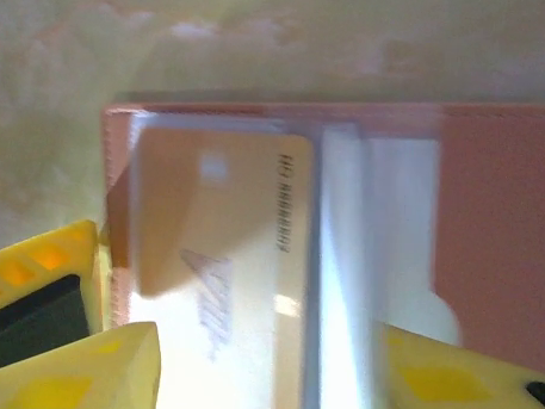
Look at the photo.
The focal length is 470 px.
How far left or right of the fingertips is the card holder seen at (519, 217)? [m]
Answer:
Right 0.061 m.
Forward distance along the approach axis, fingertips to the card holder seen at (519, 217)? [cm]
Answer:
1.8 cm.
